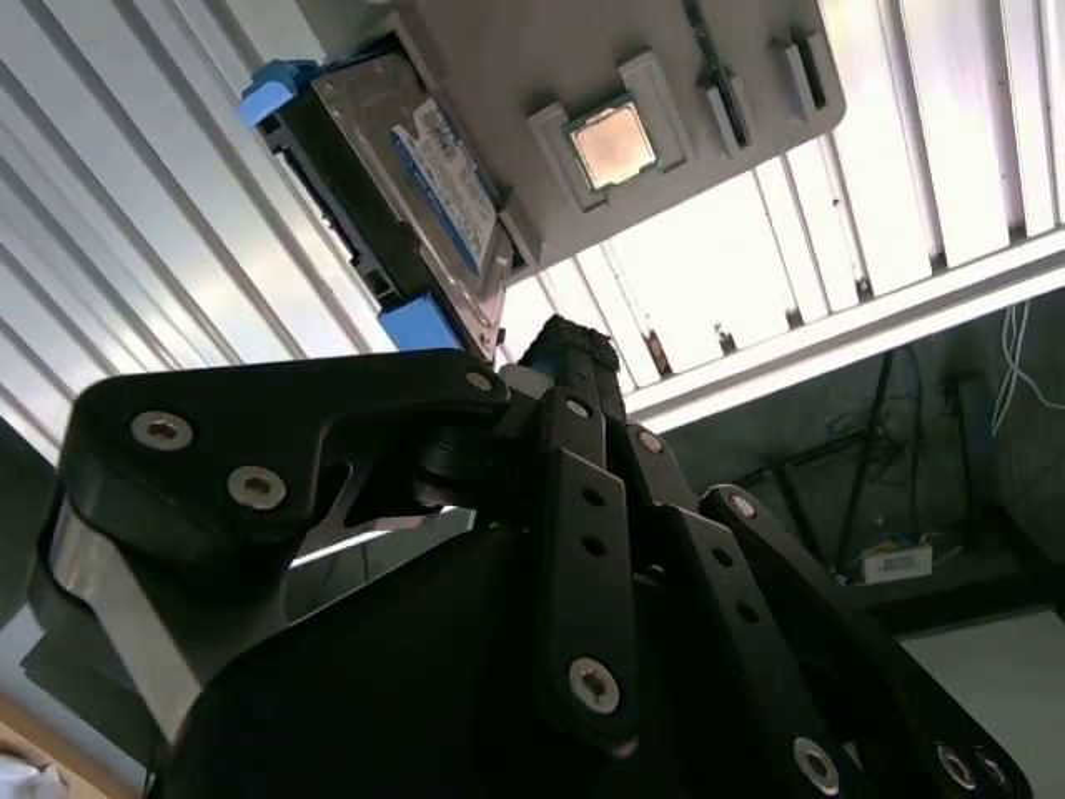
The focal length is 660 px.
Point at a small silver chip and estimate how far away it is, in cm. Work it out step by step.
Pixel: (611, 142)
Edges: (599, 112), (626, 179)
Size in pixels = sqrt((626 - 599)^2 + (179 - 112)^2) = 72 px
Real size: about 3.3 cm
Depth = focal length * real size / size in pixels = 660 * 3.3 / 72 = 30.2 cm
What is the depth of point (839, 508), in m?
1.488
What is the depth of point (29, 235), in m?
0.374
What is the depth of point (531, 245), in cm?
32.8
